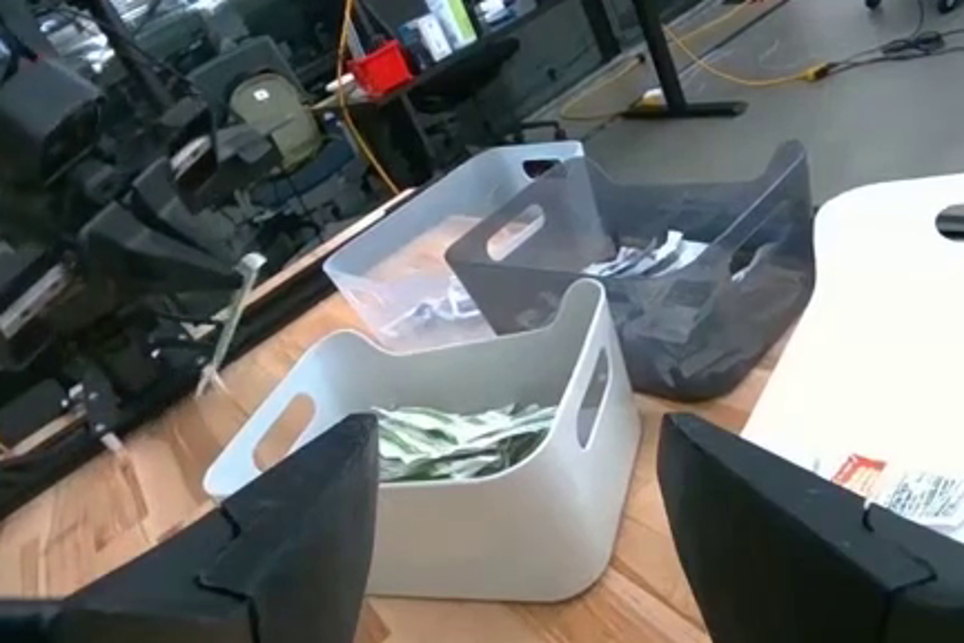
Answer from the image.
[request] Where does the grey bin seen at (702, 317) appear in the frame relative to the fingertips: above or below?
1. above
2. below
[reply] 1.
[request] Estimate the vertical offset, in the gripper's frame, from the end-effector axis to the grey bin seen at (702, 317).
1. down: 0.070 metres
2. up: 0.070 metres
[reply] 1.
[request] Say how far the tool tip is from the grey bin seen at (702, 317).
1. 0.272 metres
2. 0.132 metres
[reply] 1.
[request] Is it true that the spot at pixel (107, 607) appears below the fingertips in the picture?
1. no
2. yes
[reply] 2.
